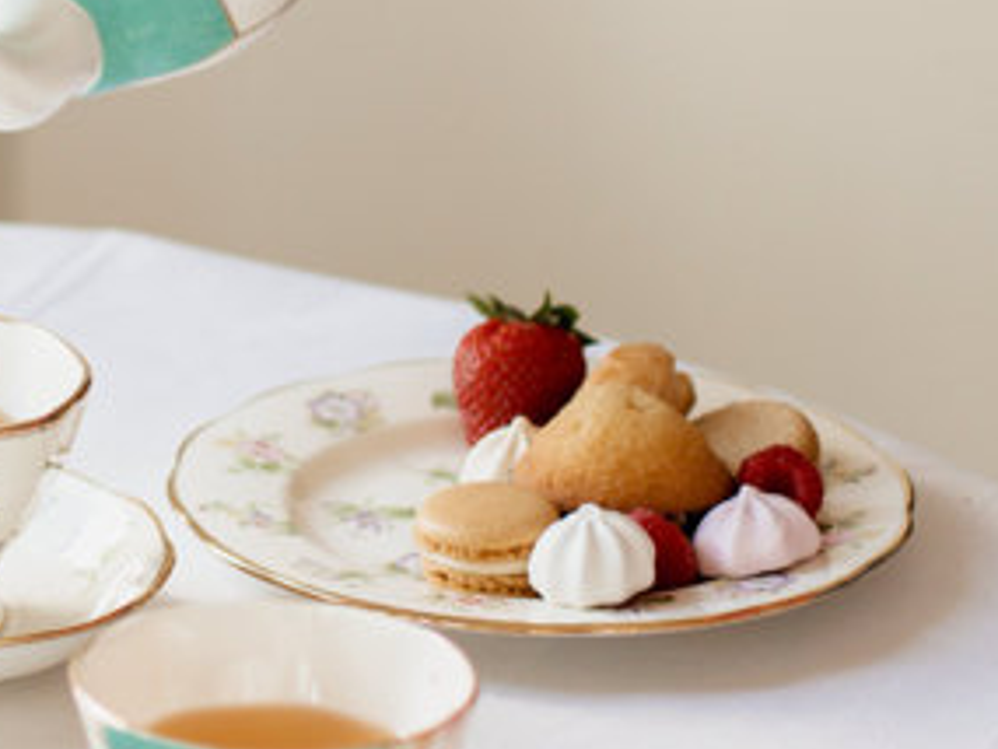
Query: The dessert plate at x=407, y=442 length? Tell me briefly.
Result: It's 0.21m long.
